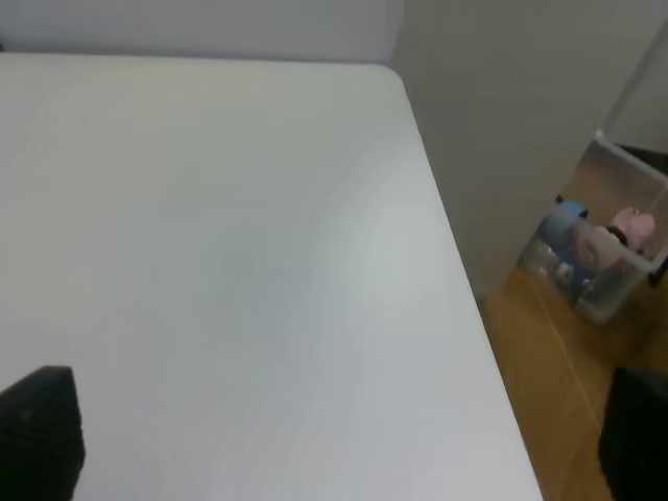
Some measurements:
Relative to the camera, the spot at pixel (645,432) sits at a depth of 10.8 cm.
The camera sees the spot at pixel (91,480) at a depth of 34.0 cm.
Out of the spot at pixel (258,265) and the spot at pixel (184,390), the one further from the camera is the spot at pixel (258,265).
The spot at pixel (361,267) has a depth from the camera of 47.9 cm.
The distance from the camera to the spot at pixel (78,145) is 53.2 cm.
